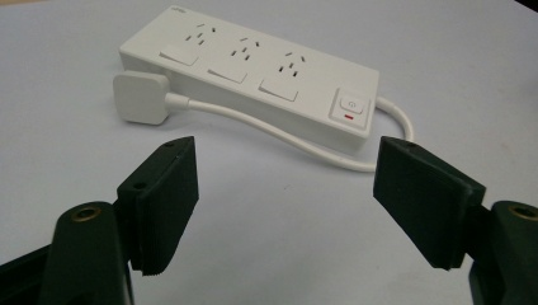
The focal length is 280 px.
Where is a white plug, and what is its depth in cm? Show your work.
Pixel: (138, 97)
Edge pixels: (114, 97), (165, 97)
Size in pixels = 165 - 114 = 51 px
Real size ≈ 3.6 cm
Distance from the camera = focal length * real size / size in pixels = 280 * 3.6 / 51 = 19.8 cm
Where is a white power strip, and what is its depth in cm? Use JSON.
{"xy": [254, 73], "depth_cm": 22.6}
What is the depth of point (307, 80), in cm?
22.9
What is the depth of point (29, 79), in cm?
22.5
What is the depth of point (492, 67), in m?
0.323
